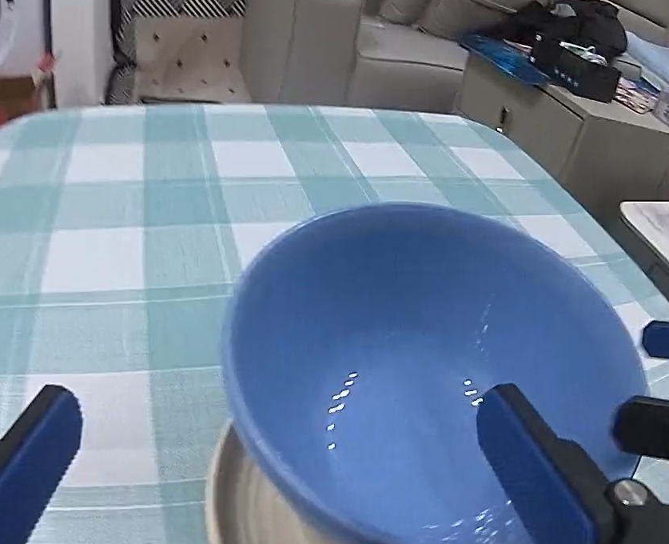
the surface at (x=29, y=77) / the surface at (x=606, y=222) distance (centimeters) ... 148
the surface at (x=204, y=240) camera distance (centimeters) ... 37
distance camera to the surface at (x=606, y=222) (centimeters) ... 95
measured depth of the surface at (x=35, y=464) (centimeters) ... 9
the surface at (x=516, y=412) camera range (centimeters) ... 11
camera-to-surface at (x=196, y=529) distance (centimeters) ... 21
distance from camera to the surface at (x=29, y=77) (centimeters) ... 106
